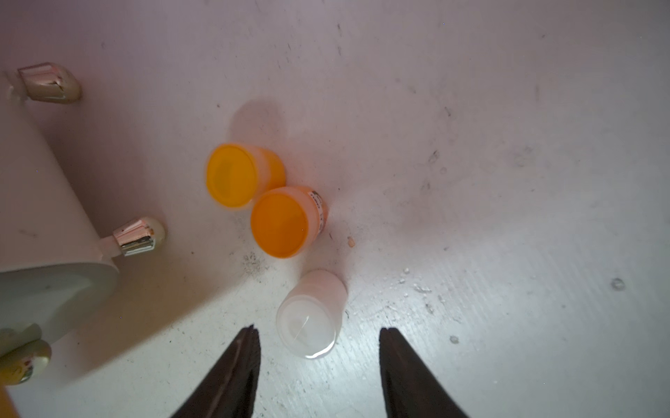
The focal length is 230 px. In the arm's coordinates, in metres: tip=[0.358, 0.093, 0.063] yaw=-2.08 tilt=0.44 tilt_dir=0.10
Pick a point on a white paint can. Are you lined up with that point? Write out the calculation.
White paint can: at (308, 318)
Where the gripper would land: (338, 306)
Error right in the image: about -0.015 m
Error up in the image: about -0.005 m
Image right, in the arm's axes = (cos(yaw), sin(yaw)) = (cos(-2.08), sin(-2.08)) = (-0.487, -0.873)
Image up, in the arm's axes = (-sin(yaw), cos(yaw)) = (0.873, -0.487)
Move = error right * image right + error up * image up = -0.015 * (-0.487, -0.873) + (-0.005) * (0.873, -0.487) = (0.003, 0.016) m
Target = tip + move = (0.358, 0.093) + (0.003, 0.016) = (0.361, 0.109) m
Distance to move = sqrt(0.003^2 + 0.016^2) = 0.016 m
Lined up (within 0.02 m)? 0.016 < 0.02, so yes
